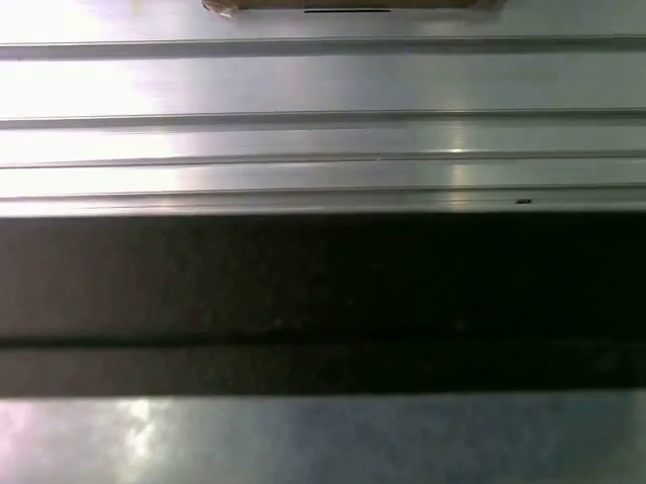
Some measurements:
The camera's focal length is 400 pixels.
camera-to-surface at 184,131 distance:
0.207 m
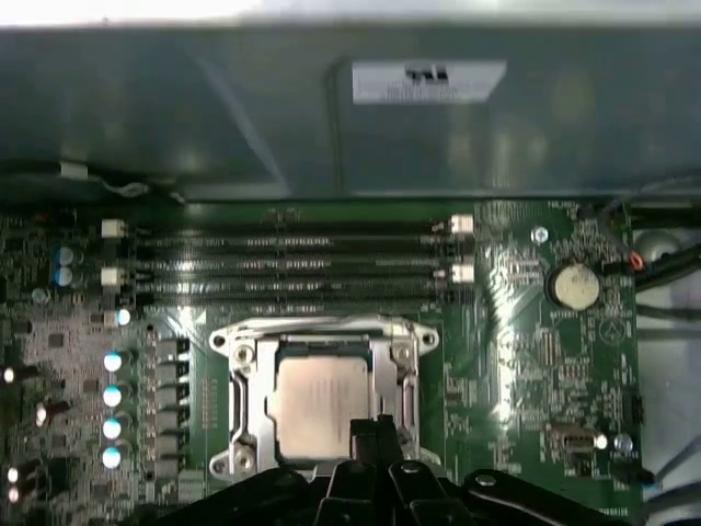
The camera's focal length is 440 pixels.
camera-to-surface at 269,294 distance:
0.195 m
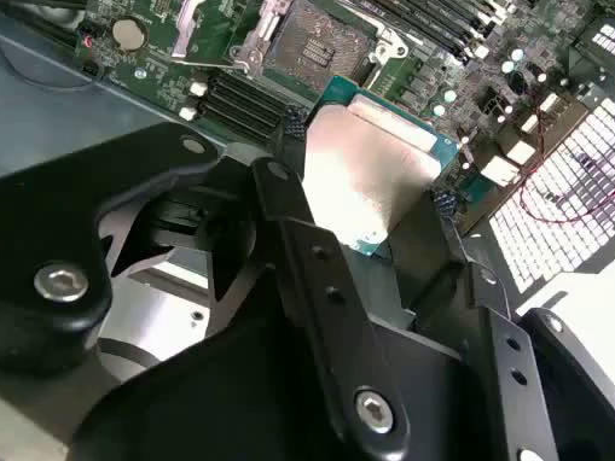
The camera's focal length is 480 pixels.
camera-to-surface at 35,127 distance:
0.266 m
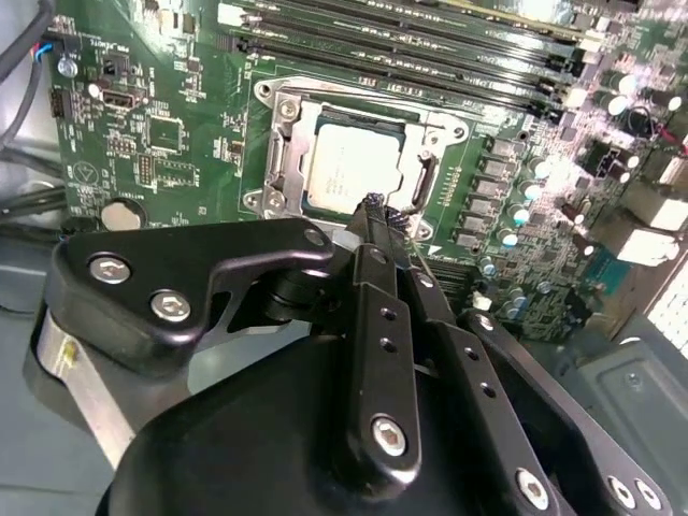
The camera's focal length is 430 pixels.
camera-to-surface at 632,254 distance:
0.208 m
